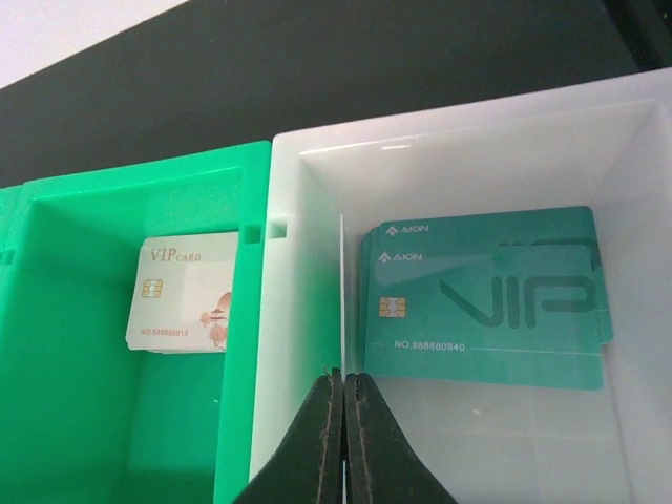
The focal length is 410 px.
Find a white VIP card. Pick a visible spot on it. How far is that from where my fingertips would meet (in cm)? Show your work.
Where the fingertips would meet: at (343, 396), depth ~ 9.6 cm
White VIP card: at (181, 307), depth ~ 19.3 cm
Ahead = object depth - fingertip depth = 19.3 - 9.6 = 9.7 cm
Right of the fingertips ~ -7.4 cm
Down from the fingertips ~ -0.8 cm
Total distance = sqrt(ahead**2 + right**2 + down**2) = sqrt(9.7**2 + (-7.4)**2 + (-0.8)**2) = 12.2 cm
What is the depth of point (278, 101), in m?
0.250
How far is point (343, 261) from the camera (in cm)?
17.0
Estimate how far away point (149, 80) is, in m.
0.300
